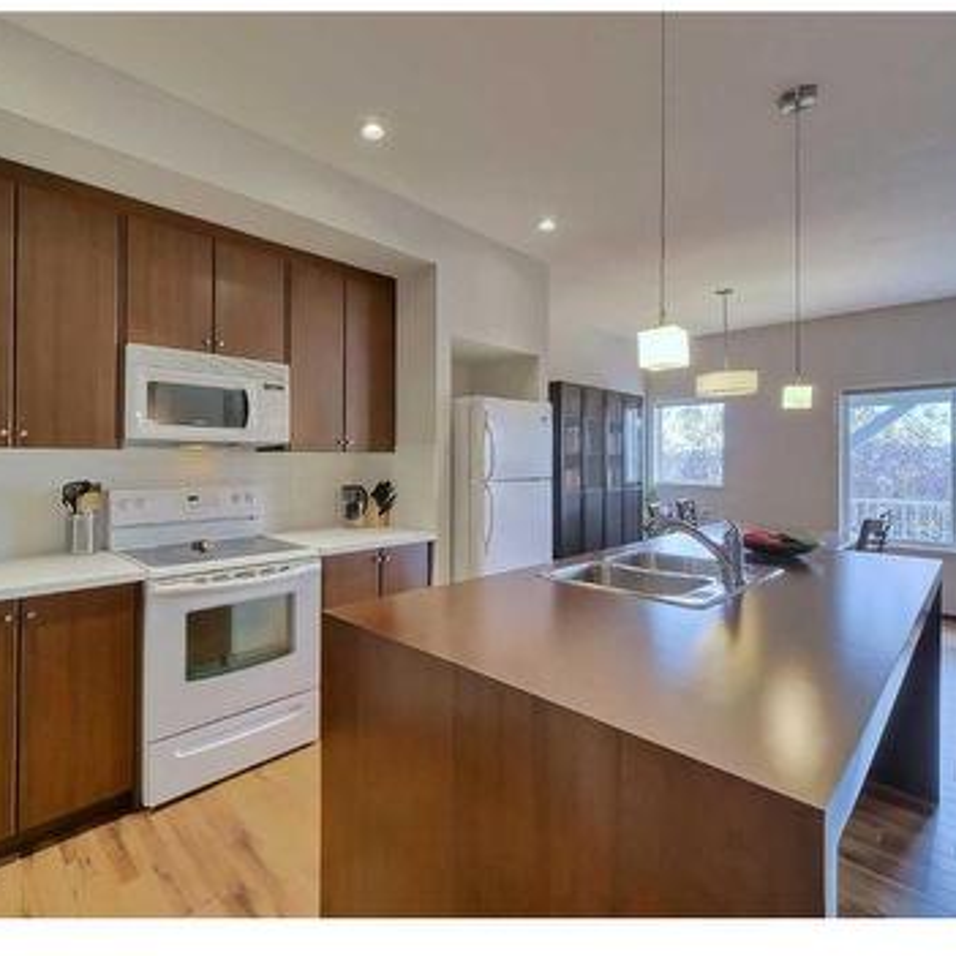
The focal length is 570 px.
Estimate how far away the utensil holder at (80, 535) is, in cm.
238.3
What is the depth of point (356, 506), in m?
3.318
